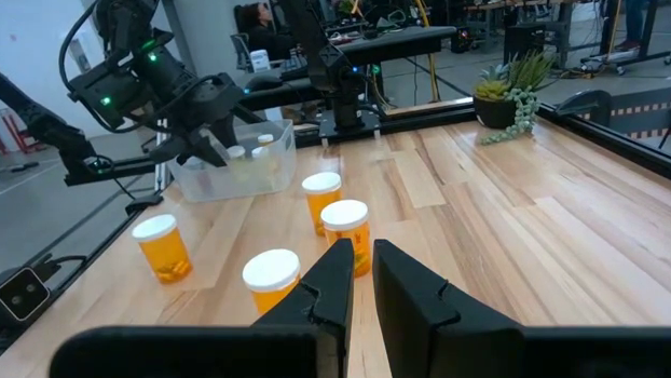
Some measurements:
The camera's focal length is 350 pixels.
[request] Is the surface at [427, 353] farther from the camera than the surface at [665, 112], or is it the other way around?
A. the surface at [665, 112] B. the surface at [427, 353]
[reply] A. the surface at [665, 112]
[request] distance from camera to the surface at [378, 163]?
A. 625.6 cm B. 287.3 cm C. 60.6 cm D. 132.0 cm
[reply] C. 60.6 cm
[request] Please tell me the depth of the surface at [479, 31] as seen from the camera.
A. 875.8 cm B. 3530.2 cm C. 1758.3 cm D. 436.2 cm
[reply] D. 436.2 cm
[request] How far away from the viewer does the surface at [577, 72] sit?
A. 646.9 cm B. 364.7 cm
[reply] B. 364.7 cm
